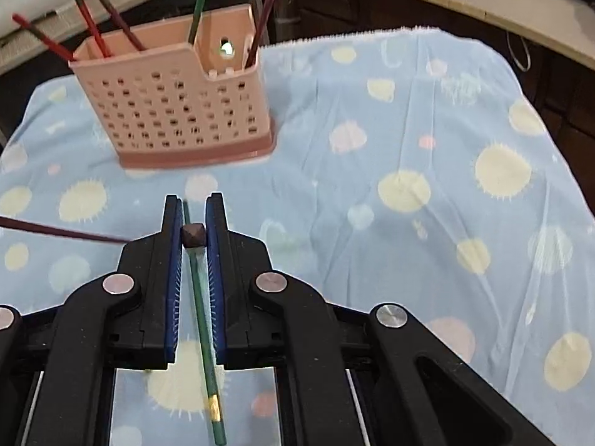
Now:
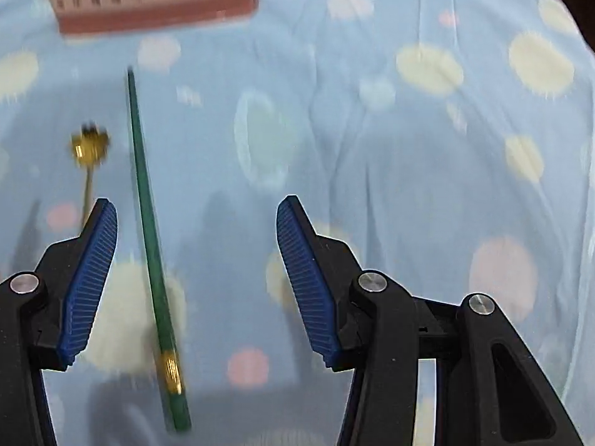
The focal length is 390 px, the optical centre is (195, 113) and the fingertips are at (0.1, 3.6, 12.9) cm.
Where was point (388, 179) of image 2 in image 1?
[363, 279]
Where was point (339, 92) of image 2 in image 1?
[333, 216]
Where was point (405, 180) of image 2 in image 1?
[375, 279]
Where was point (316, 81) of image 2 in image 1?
[317, 208]
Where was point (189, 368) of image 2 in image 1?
[226, 406]
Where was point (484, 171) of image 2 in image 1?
[439, 269]
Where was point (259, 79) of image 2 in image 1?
[276, 209]
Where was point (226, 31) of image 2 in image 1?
[251, 167]
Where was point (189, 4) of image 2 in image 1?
[223, 148]
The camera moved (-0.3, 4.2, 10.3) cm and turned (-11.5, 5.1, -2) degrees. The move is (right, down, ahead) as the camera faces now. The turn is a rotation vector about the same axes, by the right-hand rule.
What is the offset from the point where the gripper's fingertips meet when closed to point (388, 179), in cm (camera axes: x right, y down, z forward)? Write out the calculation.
Match in image 1: (363, 279)
Lens distortion: too large to triangulate
Depth by eye ≈ 19.3 cm
Right of the camera ≈ 10.6 cm
Down from the camera ≈ 3.6 cm
From the fingertips = (right, down, depth) - fingertips = (10.6, 3.6, 19.3) - (0.1, 3.6, 12.9) = (10.5, 0.0, 6.4) cm
Would the fingertips close on that exact spot? no
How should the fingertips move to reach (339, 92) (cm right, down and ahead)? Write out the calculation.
Match in image 1: (333, 216)
Lens distortion: too large to triangulate
Depth by eye ≈ 23.8 cm
Right of the camera ≈ 9.2 cm
Down from the camera ≈ -1.3 cm
From the fingertips = (right, down, depth) - fingertips = (9.2, -1.3, 23.8) - (0.1, 3.6, 12.9) = (9.1, -4.9, 10.9) cm
Would the fingertips close on that exact spot? no
